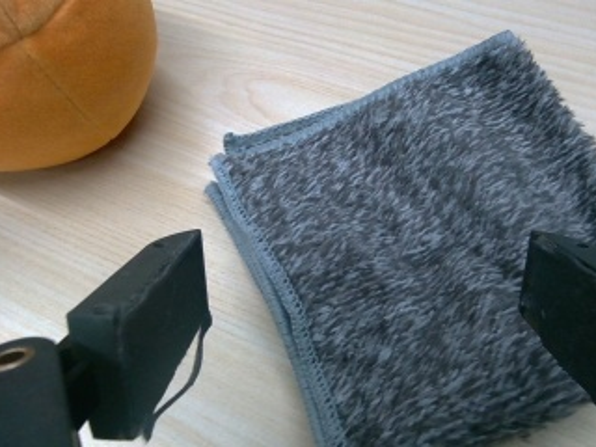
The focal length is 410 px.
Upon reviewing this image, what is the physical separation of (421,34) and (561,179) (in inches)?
5.04

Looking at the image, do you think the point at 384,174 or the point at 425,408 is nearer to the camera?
the point at 425,408

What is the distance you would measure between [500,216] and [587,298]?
0.07 metres

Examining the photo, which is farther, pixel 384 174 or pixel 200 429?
pixel 384 174

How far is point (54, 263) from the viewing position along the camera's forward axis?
171mm

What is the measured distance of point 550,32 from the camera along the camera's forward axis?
224mm

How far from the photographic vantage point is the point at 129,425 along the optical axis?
0.07 meters

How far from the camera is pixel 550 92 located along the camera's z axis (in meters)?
0.16

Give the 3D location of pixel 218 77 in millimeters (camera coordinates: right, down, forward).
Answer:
(-42, -79, 223)

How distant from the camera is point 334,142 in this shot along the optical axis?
0.17 meters

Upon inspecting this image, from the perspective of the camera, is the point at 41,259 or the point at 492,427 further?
the point at 41,259

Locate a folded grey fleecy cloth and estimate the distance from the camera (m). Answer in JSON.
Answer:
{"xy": [438, 252], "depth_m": 0.141}

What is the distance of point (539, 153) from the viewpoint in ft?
0.50

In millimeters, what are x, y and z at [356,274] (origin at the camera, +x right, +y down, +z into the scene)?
(21, 18, 139)

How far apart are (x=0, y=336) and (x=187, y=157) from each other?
0.328 feet

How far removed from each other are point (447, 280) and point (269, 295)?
0.06 m

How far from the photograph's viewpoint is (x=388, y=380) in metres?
0.12

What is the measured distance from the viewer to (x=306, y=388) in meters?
0.13
